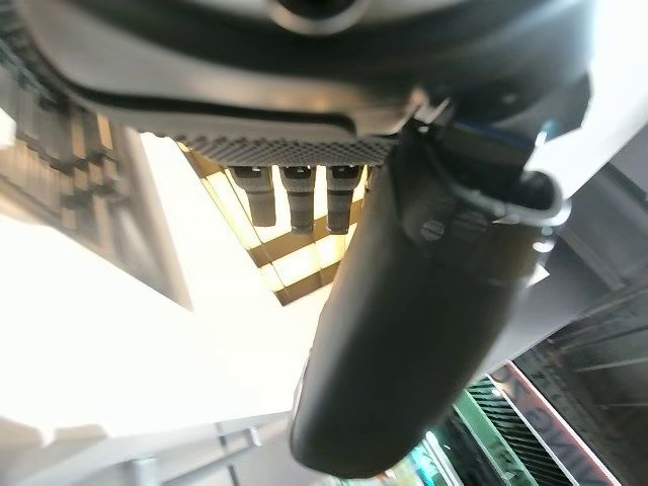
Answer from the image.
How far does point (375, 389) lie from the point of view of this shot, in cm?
I'd estimate 7.6 cm.
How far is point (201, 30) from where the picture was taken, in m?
About 0.042 m from the camera.
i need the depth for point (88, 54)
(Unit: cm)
Looks like 4.4 cm.
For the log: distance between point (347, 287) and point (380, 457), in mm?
Somewhere around 55 mm.
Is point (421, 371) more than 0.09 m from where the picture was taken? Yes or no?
no
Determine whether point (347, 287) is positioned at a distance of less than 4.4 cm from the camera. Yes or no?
no
